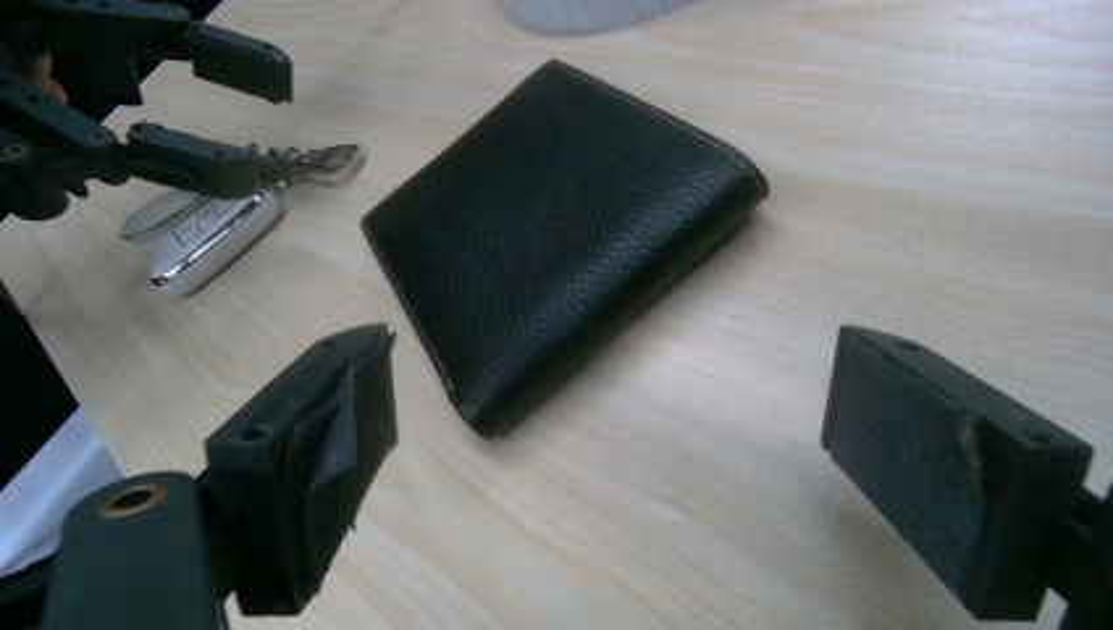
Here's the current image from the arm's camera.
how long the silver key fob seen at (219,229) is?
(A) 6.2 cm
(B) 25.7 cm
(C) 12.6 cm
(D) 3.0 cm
(A)
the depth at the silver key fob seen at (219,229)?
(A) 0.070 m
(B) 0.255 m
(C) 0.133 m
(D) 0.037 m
(B)
